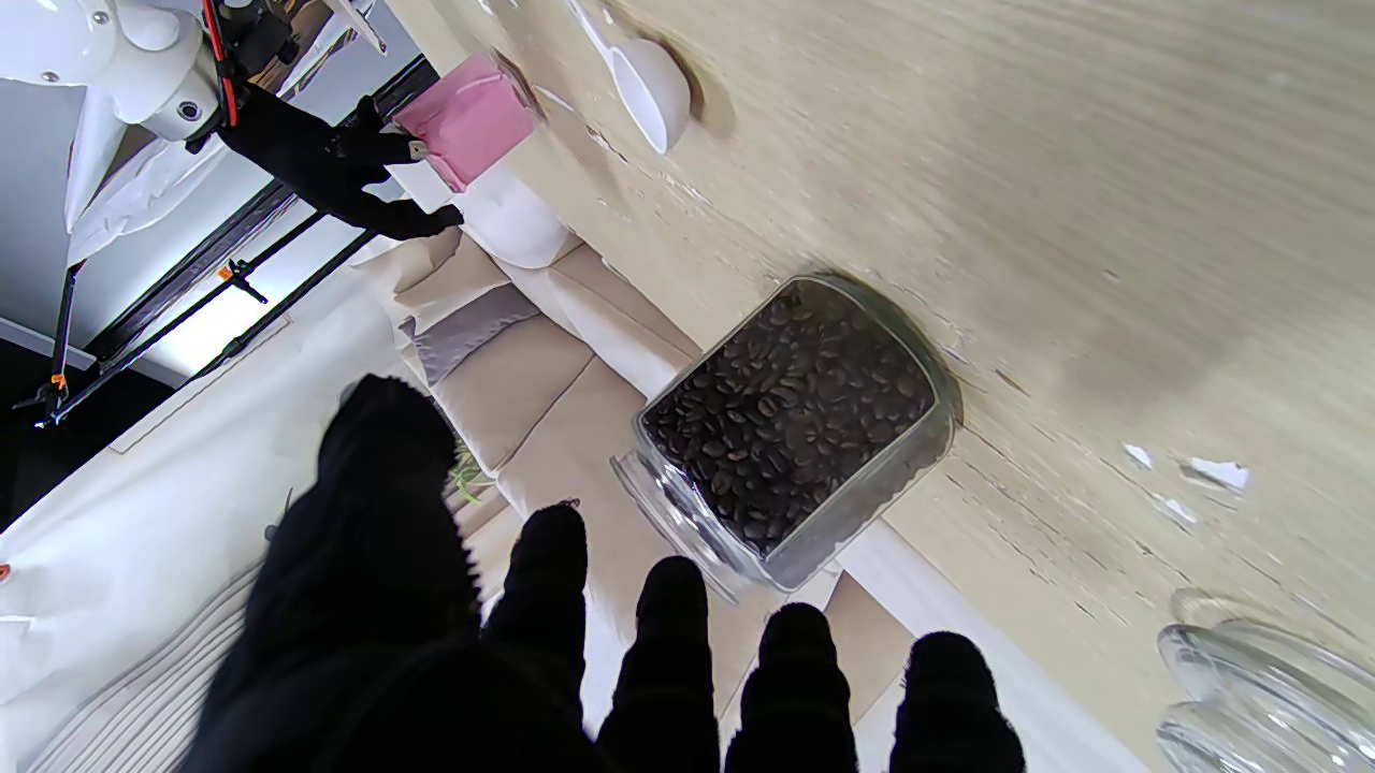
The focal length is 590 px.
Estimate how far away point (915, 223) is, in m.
0.205
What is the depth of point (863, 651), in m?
0.532
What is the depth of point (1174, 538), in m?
0.214
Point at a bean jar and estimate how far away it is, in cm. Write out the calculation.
Pixel: (799, 427)
Edges: (672, 541), (912, 325)
Apparent size = sqrt((912 - 672)**2 + (541 - 325)**2) = 323 px
Actual size ~ 14.5 cm
Depth = focal length * actual size / apparent size = 590 * 14.5 / 323 = 26.5 cm
